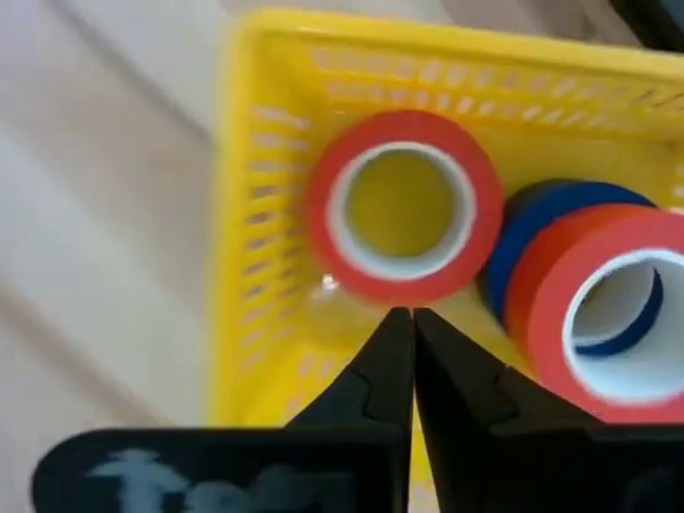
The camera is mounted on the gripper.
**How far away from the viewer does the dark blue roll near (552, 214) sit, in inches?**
About 5.4 in.

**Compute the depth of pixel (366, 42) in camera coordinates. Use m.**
It's 0.105 m away.

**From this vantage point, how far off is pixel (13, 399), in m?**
It's about 0.200 m away.

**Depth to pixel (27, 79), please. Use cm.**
Around 17.5 cm.

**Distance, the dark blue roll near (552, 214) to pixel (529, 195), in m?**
Somewhere around 0.016 m.

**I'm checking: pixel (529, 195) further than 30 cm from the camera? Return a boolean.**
False

